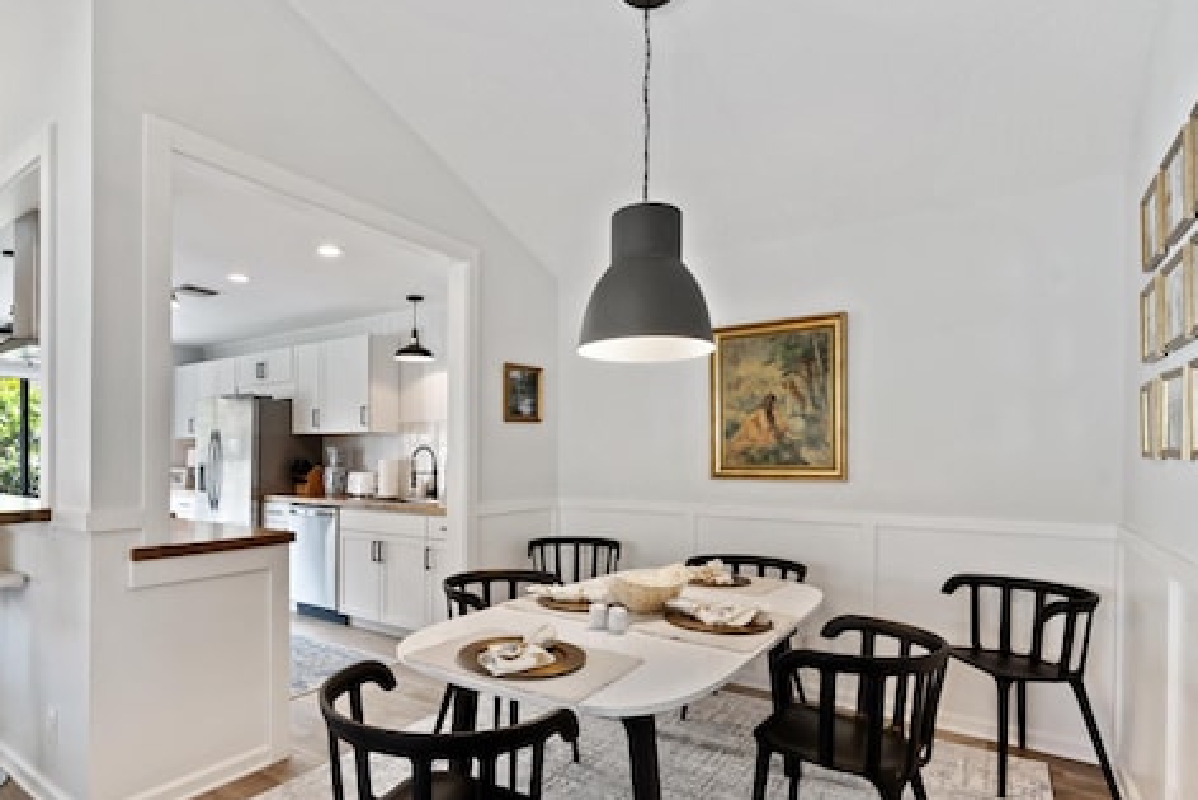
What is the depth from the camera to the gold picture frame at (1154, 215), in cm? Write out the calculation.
Edges: (1151, 177), (1154, 268)
True span across the line of sight: about 28.6 cm
Span in the image = sqrt((1154 - 1151)^2 + (268 - 177)^2) = 91 px
Focal length: about 680 px
Depth = focal length * true span / span in the image = 680 * 28.6 / 91 = 213.7 cm
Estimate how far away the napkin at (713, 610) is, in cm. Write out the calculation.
Edges: (666, 607), (757, 618)
True span across the line of sight: about 29.9 cm
Span in the image = sqrt((757 - 666)^2 + (618 - 607)^2) = 92 px
Depth = focal length * true span / span in the image = 680 * 29.9 / 92 = 221.0 cm
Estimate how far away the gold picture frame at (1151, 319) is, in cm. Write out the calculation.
Edges: (1147, 281), (1151, 363)
True span across the line of sight: about 26.3 cm
Span in the image = sqrt((1151 - 1147)^2 + (363 - 281)^2) = 82 px
Depth = focal length * true span / span in the image = 680 * 26.3 / 82 = 218.1 cm
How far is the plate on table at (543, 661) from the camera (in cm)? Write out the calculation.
Edges: (458, 657), (586, 657)
True span across the line of sight: about 34.3 cm
Span in the image = 586 - 458 = 128 px
Depth = focal length * true span / span in the image = 680 * 34.3 / 128 = 182.2 cm
